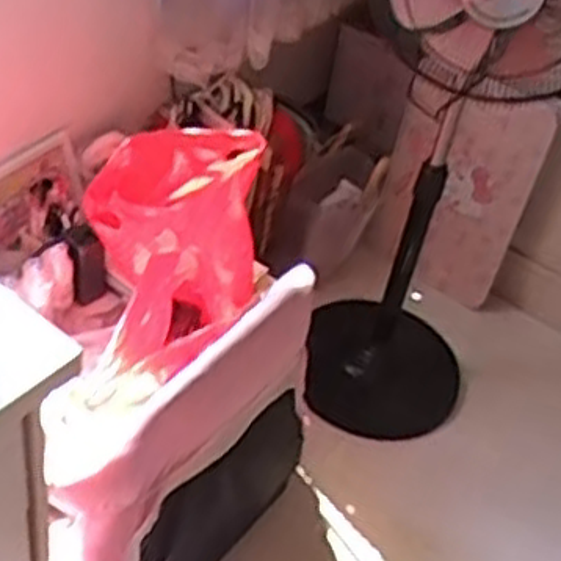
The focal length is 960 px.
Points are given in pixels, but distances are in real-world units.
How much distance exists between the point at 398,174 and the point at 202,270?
0.774 metres

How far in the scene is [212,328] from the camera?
4.203 feet

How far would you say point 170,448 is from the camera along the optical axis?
1.198m

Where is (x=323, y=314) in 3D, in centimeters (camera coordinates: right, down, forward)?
(7.9, 6.2, 181.3)

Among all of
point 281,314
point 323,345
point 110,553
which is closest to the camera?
point 110,553

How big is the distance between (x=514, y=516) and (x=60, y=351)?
1.139 metres

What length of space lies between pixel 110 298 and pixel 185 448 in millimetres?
468

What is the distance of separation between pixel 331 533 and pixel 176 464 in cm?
50.5

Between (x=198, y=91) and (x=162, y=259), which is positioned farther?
(x=198, y=91)

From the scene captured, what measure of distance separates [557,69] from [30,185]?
33.70 inches

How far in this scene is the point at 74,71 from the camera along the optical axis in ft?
5.549

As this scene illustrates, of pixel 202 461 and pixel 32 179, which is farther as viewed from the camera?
pixel 32 179

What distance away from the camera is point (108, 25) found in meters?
1.664

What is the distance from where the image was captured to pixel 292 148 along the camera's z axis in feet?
6.254

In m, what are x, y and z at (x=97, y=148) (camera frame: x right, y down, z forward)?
(-0.316, -0.230, 1.640)

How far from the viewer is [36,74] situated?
65.69 inches

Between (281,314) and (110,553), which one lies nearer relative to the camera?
(110,553)

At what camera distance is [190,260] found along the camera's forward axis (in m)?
1.299

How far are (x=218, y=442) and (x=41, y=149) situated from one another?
0.645 meters

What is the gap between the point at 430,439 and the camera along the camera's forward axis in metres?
1.822

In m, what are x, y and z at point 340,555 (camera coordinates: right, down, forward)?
(0.096, 0.450, 1.604)

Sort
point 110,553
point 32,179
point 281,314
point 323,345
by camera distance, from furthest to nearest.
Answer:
1. point 323,345
2. point 32,179
3. point 281,314
4. point 110,553

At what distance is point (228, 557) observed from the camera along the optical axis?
148.7 centimetres
